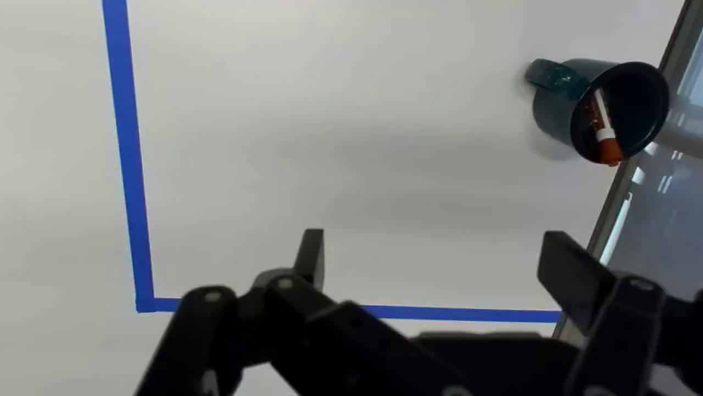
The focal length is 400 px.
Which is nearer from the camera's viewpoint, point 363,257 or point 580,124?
point 580,124

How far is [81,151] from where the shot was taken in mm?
462

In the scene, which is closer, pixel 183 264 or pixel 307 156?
pixel 307 156

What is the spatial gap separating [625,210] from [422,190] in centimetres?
29.6

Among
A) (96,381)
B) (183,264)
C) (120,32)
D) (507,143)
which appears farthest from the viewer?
(96,381)

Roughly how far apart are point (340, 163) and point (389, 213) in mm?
96

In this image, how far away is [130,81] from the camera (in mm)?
435

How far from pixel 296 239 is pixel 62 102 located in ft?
1.00

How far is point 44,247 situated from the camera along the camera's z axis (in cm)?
50.8

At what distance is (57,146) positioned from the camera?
18.02 inches

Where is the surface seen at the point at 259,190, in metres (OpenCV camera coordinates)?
(-0.118, -0.011, 0.500)

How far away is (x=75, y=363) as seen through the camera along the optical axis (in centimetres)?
58.6

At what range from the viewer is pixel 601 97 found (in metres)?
0.44

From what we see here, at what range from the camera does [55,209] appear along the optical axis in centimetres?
48.9

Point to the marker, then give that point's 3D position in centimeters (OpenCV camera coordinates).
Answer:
[609,145], at (26.5, -5.6, 41.9)

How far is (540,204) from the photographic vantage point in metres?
0.54

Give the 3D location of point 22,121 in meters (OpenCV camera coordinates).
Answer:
(-0.365, -0.085, 0.444)

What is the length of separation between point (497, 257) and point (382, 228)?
0.573 feet
